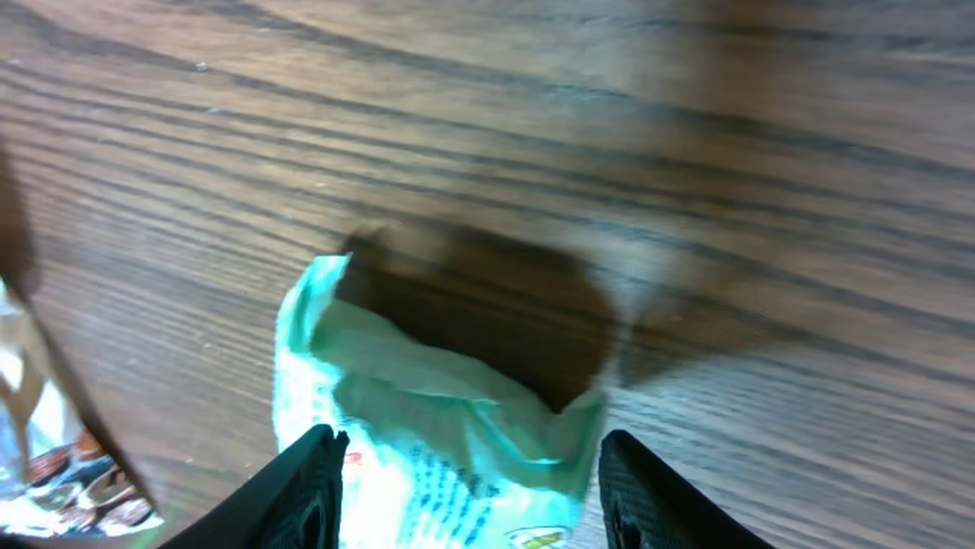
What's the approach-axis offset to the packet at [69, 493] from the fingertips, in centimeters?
7 centimeters more.

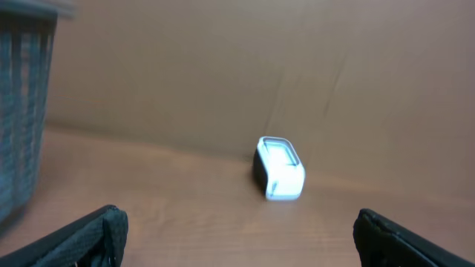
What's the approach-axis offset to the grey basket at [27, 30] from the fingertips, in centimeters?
17 centimeters more.

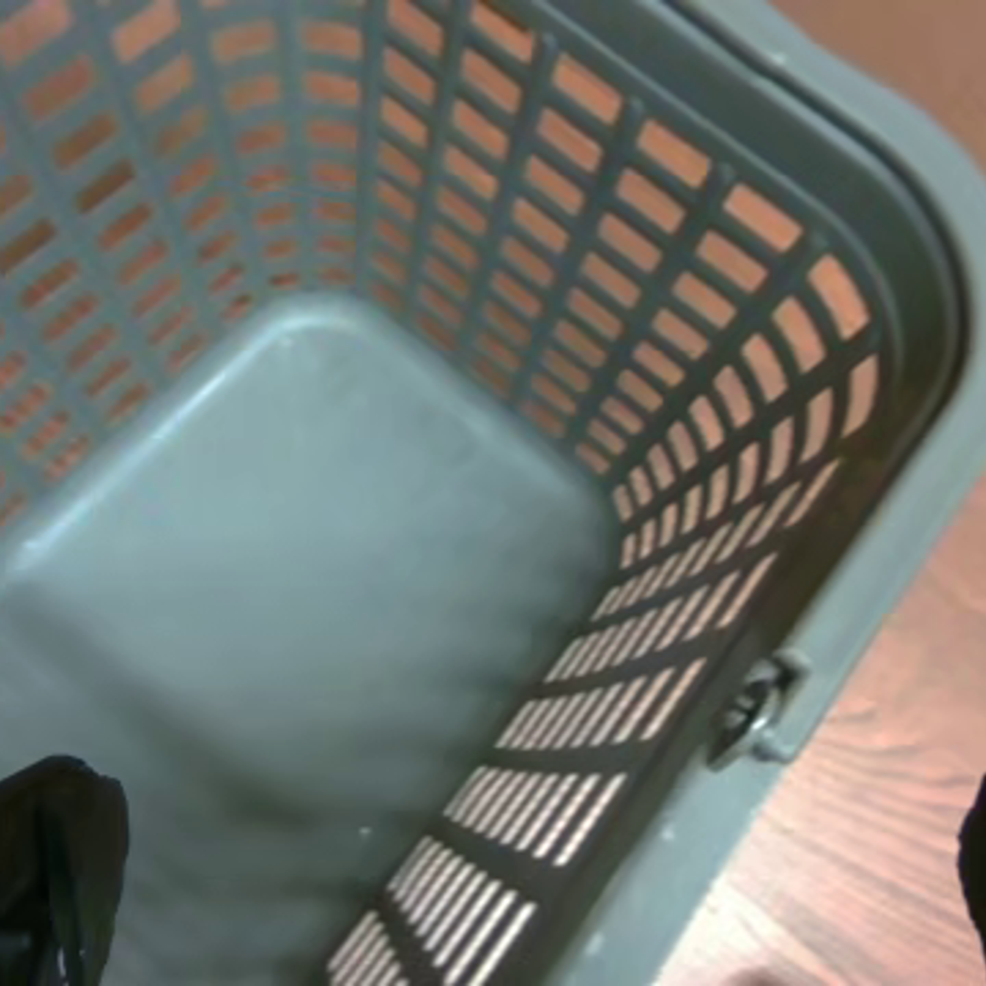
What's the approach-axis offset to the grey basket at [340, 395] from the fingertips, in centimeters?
37 centimeters more.

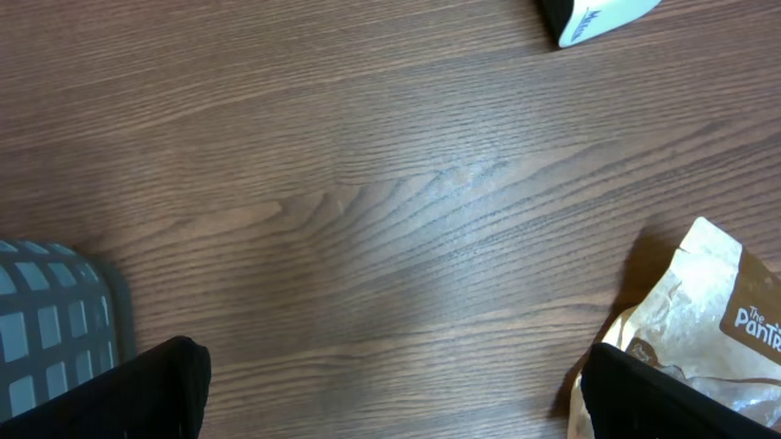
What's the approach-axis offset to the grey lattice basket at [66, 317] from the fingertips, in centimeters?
11 centimeters more.

